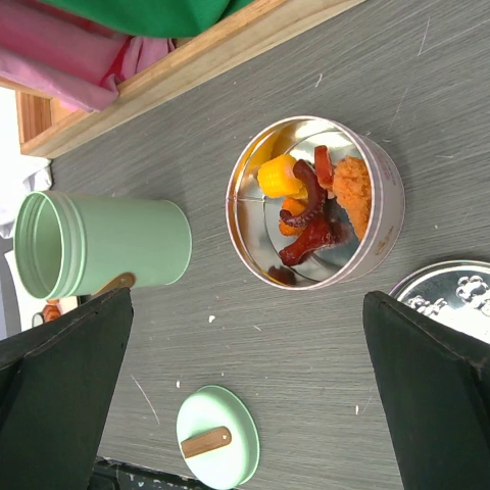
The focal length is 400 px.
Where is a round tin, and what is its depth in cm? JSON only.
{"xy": [251, 213], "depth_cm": 37.4}
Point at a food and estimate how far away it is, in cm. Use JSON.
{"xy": [351, 186], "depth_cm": 30.3}
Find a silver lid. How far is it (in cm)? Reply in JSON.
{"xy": [483, 300], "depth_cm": 28.8}
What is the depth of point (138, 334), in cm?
54.2
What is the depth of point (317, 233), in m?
0.334
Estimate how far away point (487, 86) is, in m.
0.284
